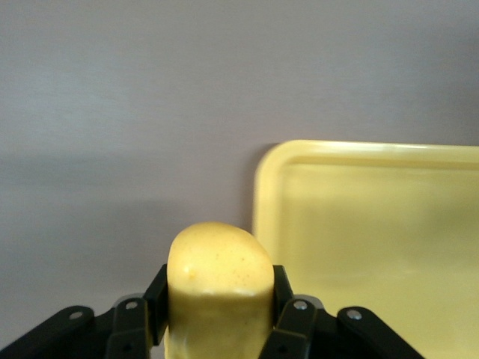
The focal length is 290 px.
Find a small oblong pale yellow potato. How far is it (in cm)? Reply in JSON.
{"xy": [220, 276], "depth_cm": 13.0}
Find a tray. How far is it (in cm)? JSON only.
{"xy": [370, 224], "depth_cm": 29.6}
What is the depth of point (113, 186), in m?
0.293
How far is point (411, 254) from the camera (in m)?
0.300
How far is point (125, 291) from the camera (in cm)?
31.1
